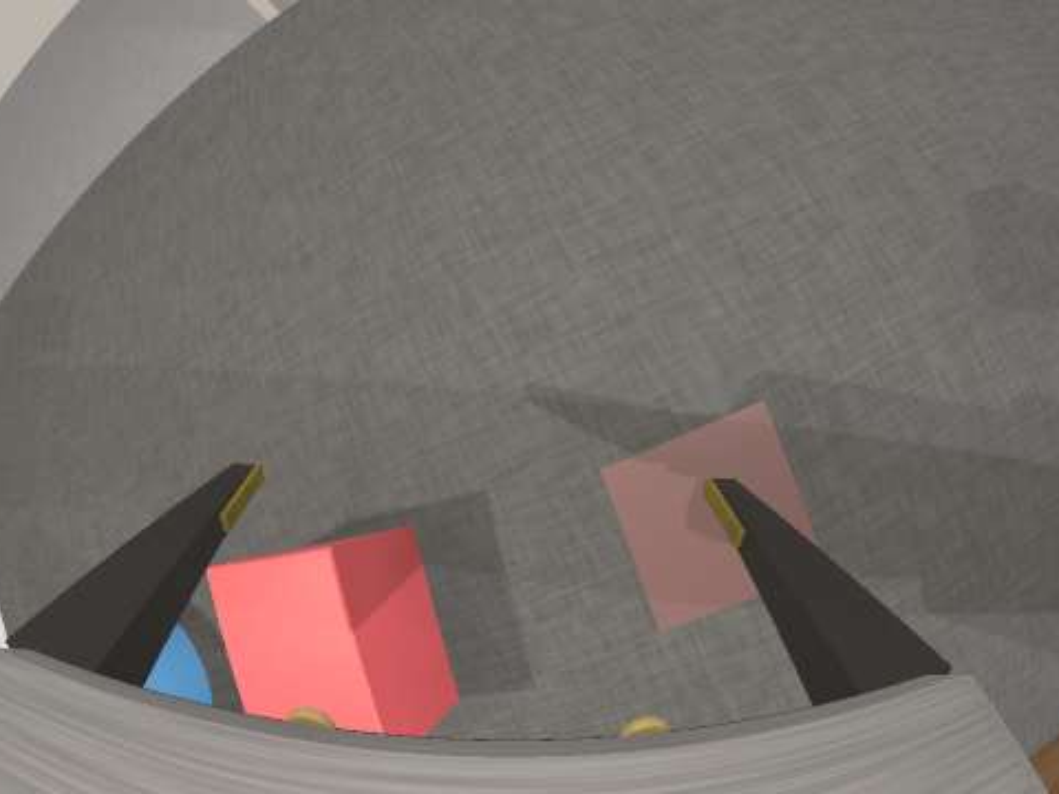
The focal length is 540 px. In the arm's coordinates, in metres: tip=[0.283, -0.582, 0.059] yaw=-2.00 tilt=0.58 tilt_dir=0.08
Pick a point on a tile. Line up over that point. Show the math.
Tile: pixel (682, 521)
Spot straight below the gripper: (546, 473)
Error right in the picture ≈ 0.049 m
Error up in the picture ≈ -0.016 m
Picture right, in the arm's axes = (cos(yaw), sin(yaw)) = (cos(-2.00), sin(-2.00)) = (-0.416, -0.909)
Picture up, in the arm's axes = (-sin(yaw), cos(yaw)) = (0.909, -0.416)
Move = error right · picture right + error up · picture up = 0.049 · (-0.416, -0.909) + (-0.016) · (0.909, -0.416) = (-0.035, -0.038) m
Goal = tip + move = (0.283, -0.582) + (-0.035, -0.038) = (0.248, -0.620) m
Length of the move = √((-0.035)² + (-0.038)²) = 0.052 m
Lined up already (within 0.02 m)? 0.052 ≥ 0.02, so no
